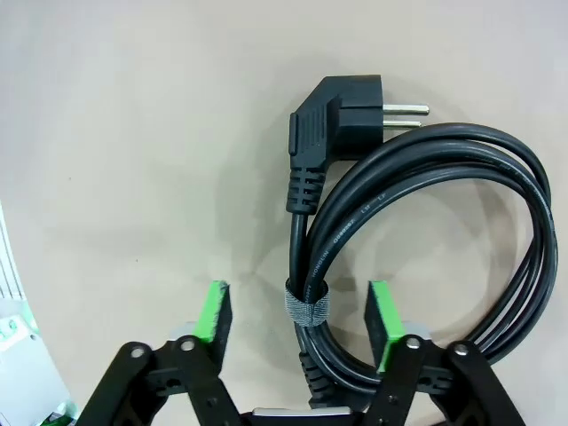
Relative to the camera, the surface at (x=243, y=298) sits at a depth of 6.7 in.
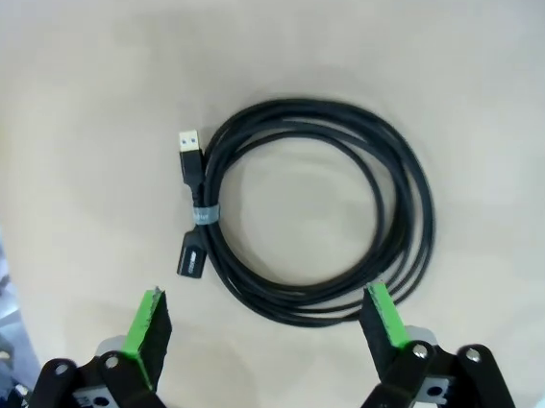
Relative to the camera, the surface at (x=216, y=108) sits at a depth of 8.7 in.
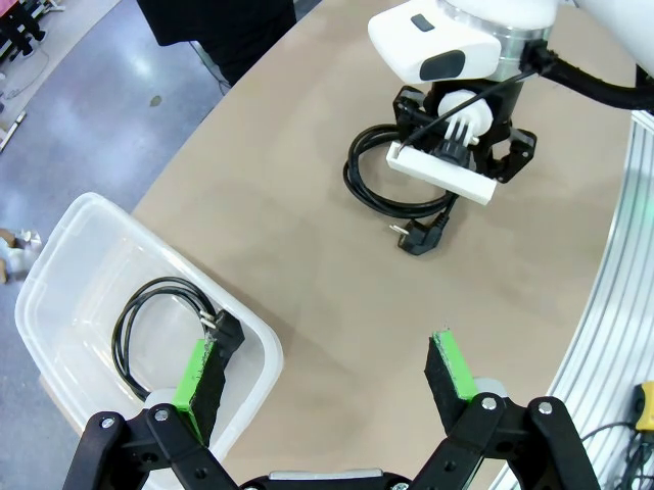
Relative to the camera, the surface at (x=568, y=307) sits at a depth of 14.9 in.
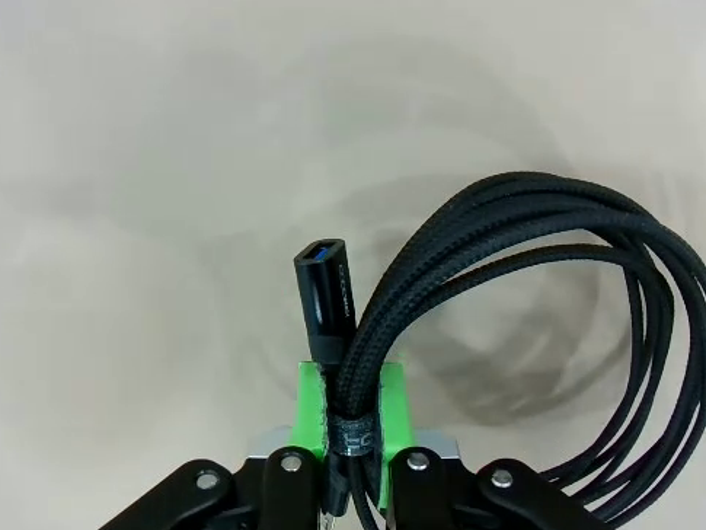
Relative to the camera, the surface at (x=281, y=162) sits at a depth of 7.0 in.
